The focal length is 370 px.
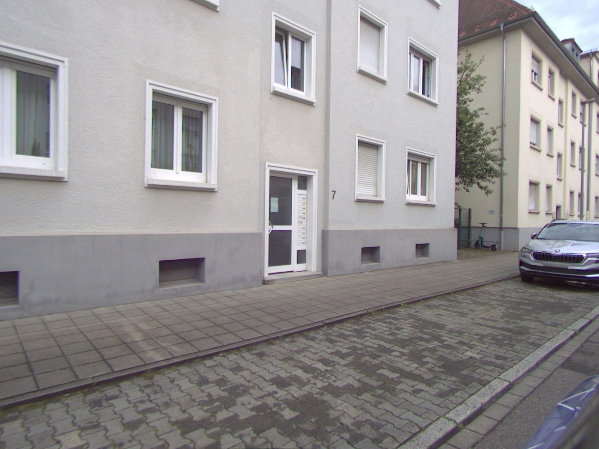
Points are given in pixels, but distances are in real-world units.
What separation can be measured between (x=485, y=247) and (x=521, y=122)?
5790 mm

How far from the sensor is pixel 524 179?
1818 centimetres

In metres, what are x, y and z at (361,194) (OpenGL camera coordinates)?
(1.55, 0.74, -9.55)

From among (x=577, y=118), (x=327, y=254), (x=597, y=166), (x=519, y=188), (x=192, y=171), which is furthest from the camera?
(x=597, y=166)

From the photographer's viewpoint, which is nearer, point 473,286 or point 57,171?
point 57,171

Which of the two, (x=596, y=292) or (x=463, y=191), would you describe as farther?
(x=463, y=191)

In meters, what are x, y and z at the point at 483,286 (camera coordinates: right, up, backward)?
(4.20, -1.36, -8.91)

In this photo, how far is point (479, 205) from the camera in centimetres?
1917

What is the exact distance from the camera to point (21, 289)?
14.6ft

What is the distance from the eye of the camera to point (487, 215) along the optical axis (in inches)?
743

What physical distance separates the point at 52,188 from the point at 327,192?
5620 mm

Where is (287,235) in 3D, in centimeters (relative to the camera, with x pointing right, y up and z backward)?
(-28, -24, -837)

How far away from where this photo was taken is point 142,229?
221 inches

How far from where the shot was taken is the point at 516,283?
30.8ft

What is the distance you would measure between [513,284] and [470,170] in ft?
24.9

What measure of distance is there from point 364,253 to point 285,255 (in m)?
2.62

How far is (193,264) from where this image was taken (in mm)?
6403

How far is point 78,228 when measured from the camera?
16.3 ft

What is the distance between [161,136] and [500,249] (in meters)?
17.1

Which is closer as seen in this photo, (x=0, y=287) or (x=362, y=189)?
(x=0, y=287)

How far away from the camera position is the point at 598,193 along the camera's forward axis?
29182mm

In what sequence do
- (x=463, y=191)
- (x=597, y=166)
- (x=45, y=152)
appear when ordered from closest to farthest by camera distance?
1. (x=45, y=152)
2. (x=463, y=191)
3. (x=597, y=166)

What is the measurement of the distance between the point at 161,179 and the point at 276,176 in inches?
113
